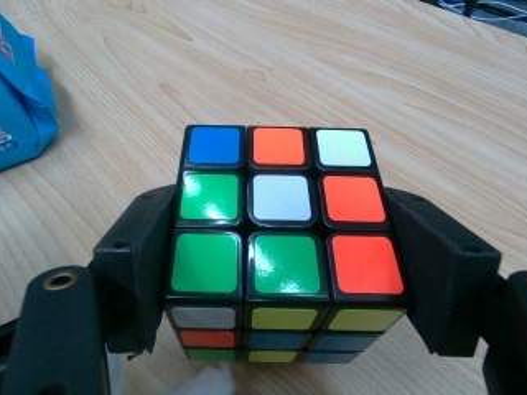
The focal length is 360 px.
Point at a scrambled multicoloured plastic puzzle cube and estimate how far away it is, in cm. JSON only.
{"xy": [287, 285], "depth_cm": 7.1}
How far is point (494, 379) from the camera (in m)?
0.062
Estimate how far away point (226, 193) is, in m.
0.084
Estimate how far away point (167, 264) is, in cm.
7.6
